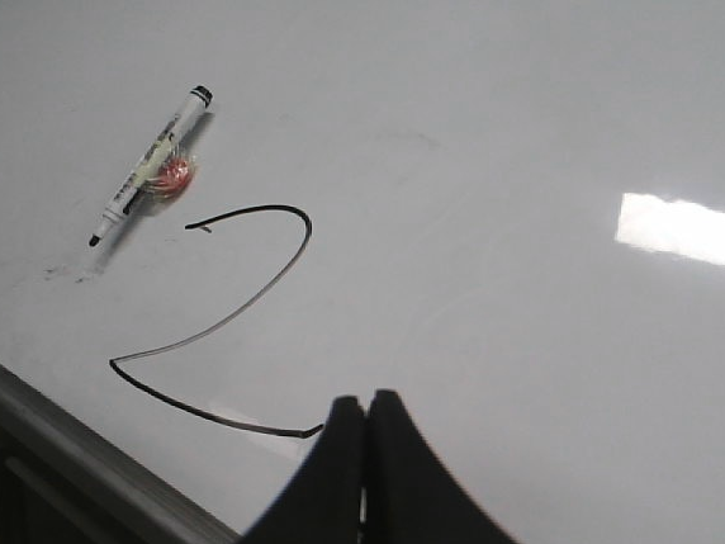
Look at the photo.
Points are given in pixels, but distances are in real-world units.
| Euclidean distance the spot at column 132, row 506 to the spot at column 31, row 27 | 47.6 centimeters |
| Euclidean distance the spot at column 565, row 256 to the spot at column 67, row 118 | 41.9 centimeters |
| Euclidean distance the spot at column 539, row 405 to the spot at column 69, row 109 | 44.7 centimeters |
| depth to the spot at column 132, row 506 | 34.9 centimeters |
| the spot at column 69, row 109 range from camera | 52.6 centimeters |
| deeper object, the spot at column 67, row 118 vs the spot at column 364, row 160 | the spot at column 67, row 118 |
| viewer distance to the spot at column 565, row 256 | 32.5 centimeters |
